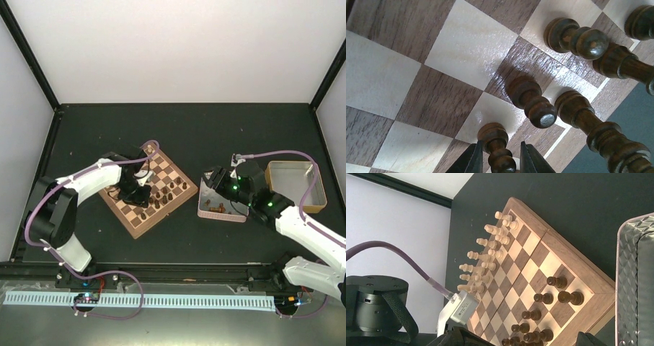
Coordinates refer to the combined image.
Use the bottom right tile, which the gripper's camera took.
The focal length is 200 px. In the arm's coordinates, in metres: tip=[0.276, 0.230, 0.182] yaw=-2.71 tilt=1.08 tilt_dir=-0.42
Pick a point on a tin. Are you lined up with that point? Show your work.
Tin: at (636, 279)
Going straight down, the gripper lands at: (652, 336)
Error right in the picture ≈ -0.004 m
Error up in the picture ≈ 0.058 m
Picture right, in the arm's axes = (cos(yaw), sin(yaw)) = (cos(-2.71), sin(-2.71)) = (-0.908, -0.418)
Picture up, in the arm's axes = (-sin(yaw), cos(yaw)) = (0.418, -0.908)
Move = error right × picture right + error up × picture up = -0.004 × (-0.908, -0.418) + 0.058 × (0.418, -0.908) = (0.028, -0.051) m
Target = tip + move = (0.276, 0.230) + (0.028, -0.051) = (0.304, 0.179) m
Distance to move = √(0.028² + (-0.051)²) = 0.058 m
Lined up (within 0.02 m)? 0.058 ≥ 0.02, so no
